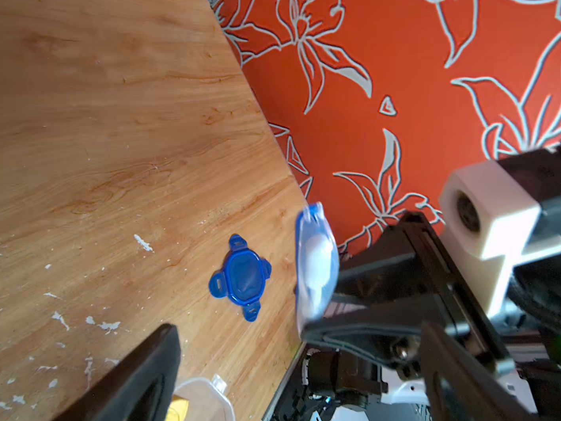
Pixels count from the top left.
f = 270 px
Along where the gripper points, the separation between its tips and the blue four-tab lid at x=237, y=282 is 10.0 inches.
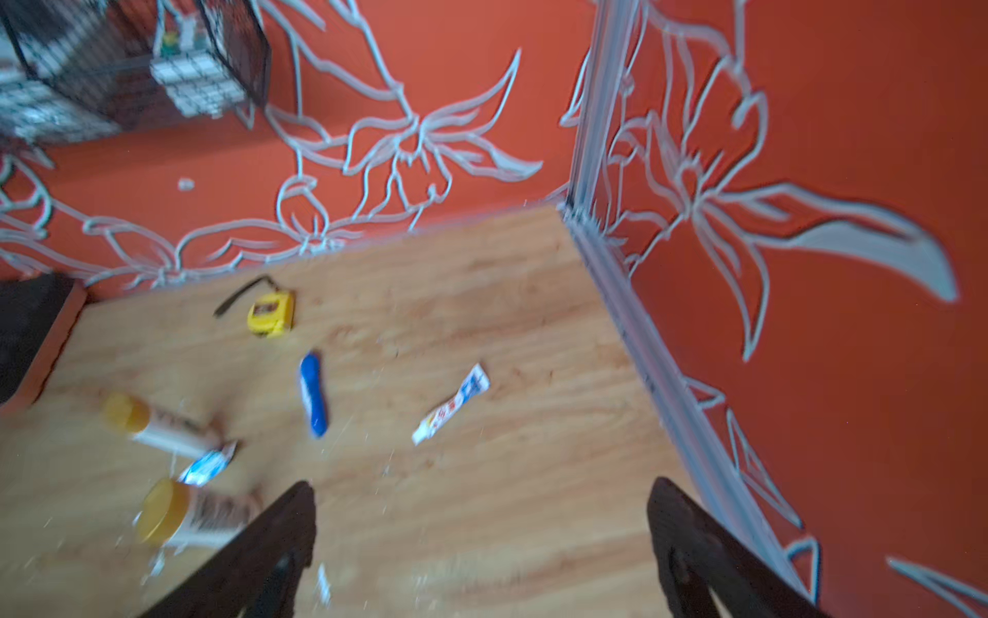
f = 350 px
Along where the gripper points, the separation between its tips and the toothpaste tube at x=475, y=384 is 10.6 inches.
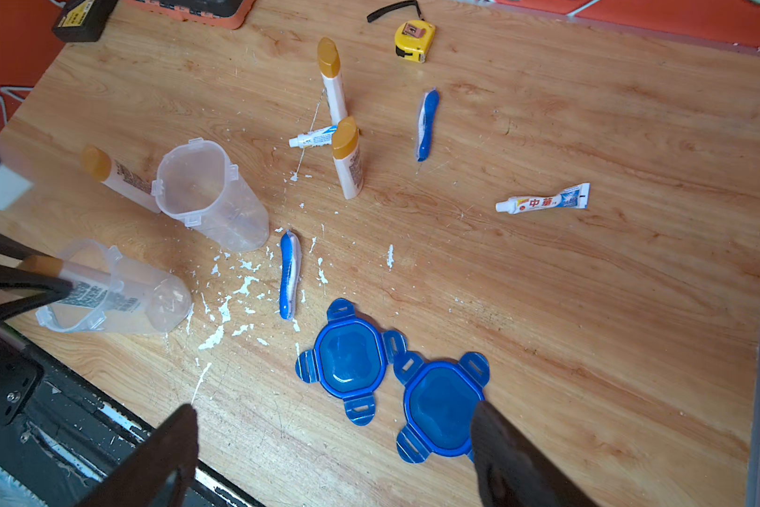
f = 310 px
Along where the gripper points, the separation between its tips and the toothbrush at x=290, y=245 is 11.8 inches.
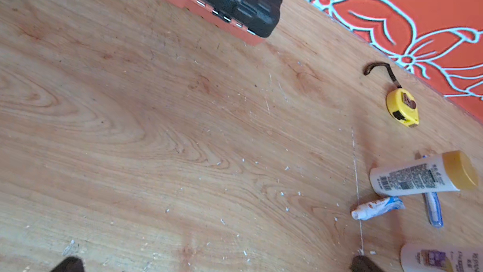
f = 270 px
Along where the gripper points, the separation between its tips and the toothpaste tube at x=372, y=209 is 8.2 inches.
